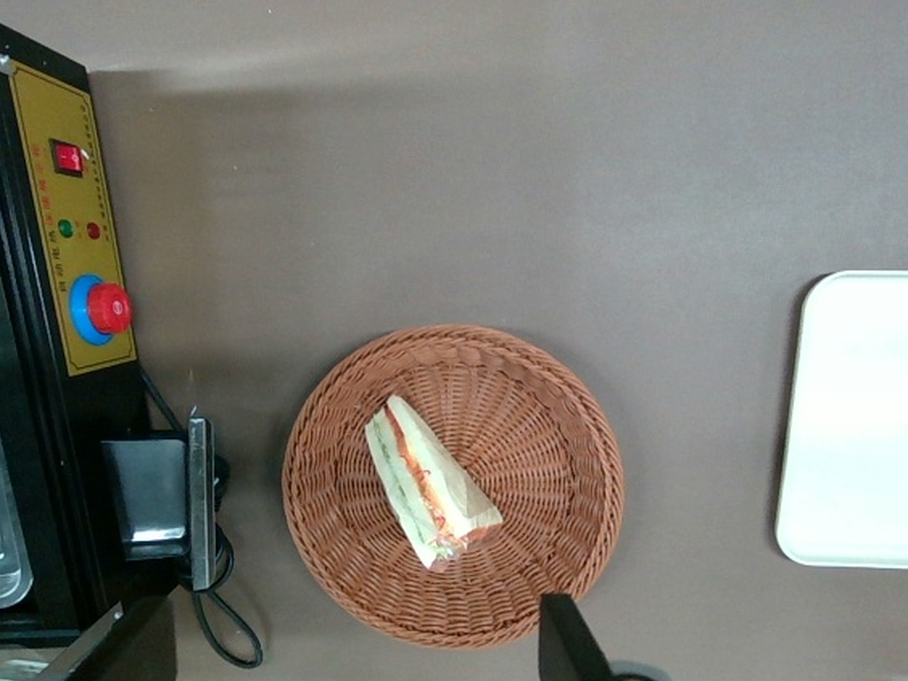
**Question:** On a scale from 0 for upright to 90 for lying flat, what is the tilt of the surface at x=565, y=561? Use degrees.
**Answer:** Around 34°.

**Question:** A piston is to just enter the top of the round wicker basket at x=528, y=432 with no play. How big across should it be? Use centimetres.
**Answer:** Around 27.4 cm.

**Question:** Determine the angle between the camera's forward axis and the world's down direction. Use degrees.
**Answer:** Around 8°.

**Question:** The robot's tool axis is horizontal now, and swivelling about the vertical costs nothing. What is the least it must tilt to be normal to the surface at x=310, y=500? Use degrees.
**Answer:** Around 32°.

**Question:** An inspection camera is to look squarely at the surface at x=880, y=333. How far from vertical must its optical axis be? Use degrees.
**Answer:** Around 1°.

